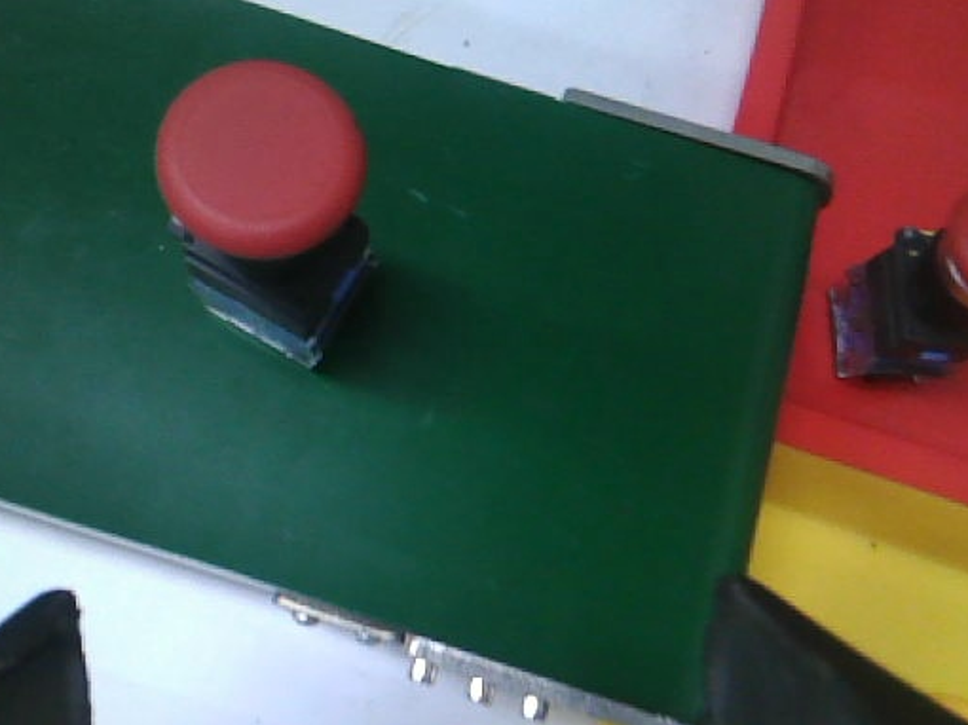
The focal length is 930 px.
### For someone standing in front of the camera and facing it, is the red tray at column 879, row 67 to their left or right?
left

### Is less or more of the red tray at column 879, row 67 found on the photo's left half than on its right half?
less

